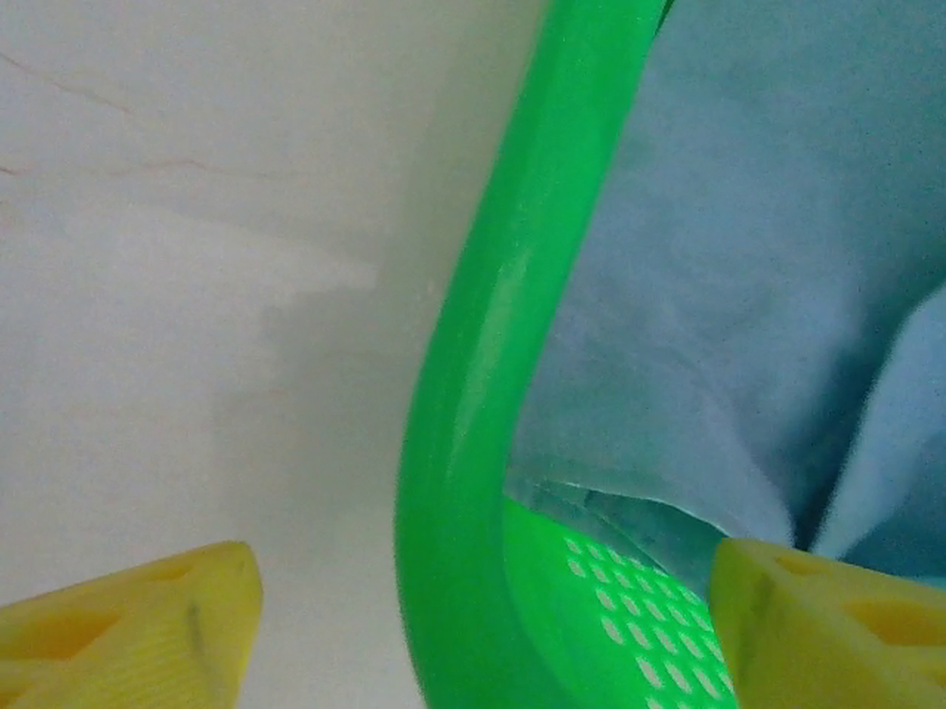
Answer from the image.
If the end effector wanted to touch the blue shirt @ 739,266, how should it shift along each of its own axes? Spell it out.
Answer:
right: three inches, up: one inch, forward: four inches
